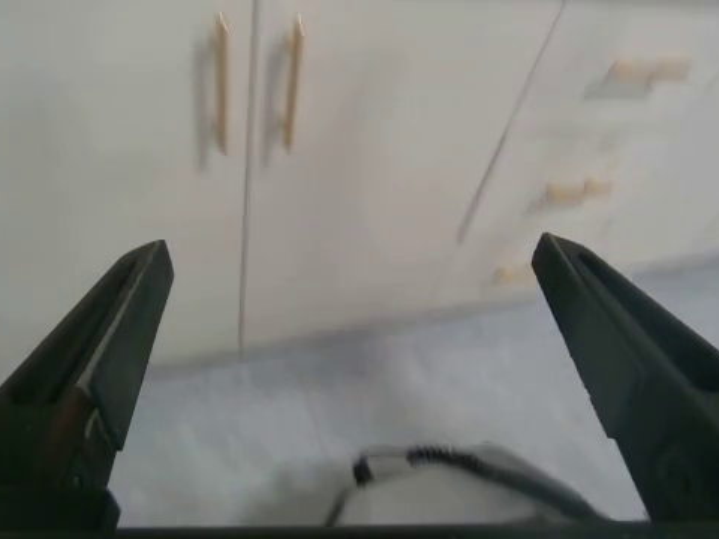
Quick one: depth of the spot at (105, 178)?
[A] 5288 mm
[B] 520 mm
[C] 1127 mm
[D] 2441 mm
B

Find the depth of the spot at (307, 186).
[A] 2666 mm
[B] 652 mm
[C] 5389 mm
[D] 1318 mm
B

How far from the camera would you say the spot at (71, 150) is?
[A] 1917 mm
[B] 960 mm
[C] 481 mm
C

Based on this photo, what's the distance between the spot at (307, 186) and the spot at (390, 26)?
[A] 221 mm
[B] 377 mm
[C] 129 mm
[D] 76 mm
A

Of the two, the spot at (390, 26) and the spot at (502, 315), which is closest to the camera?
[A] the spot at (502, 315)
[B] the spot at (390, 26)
B

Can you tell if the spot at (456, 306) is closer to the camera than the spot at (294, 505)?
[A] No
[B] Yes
A

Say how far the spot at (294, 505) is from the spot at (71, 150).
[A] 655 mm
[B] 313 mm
A

